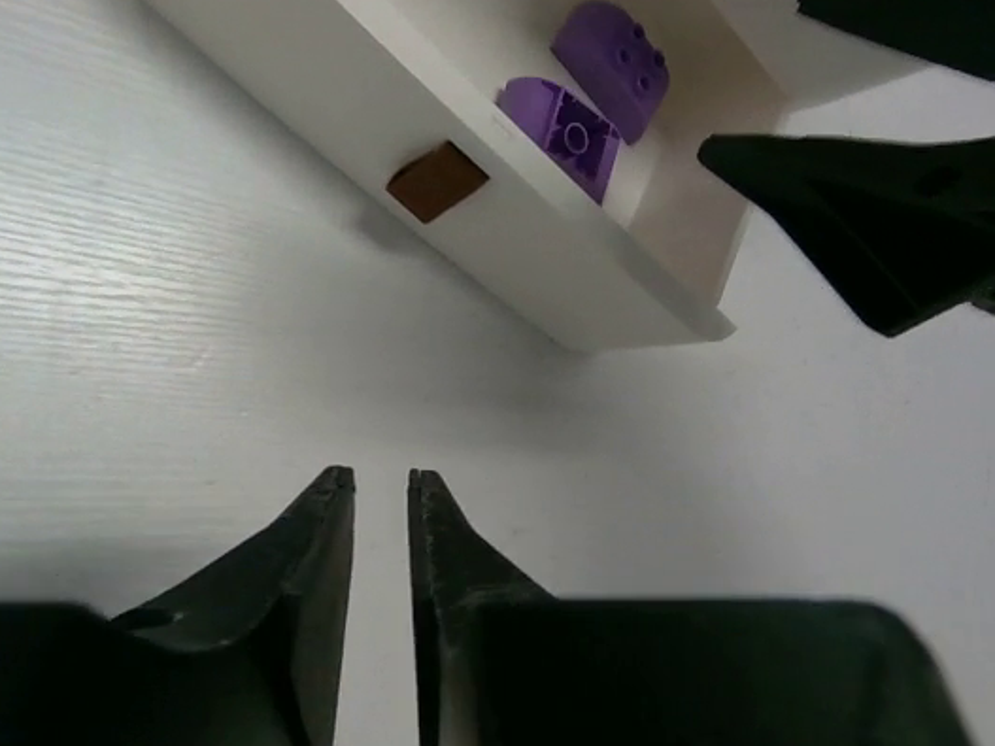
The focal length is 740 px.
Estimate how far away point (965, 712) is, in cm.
57.4
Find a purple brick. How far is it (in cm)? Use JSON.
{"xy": [607, 53], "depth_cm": 33.5}
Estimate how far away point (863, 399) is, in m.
0.501
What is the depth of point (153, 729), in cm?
4.7
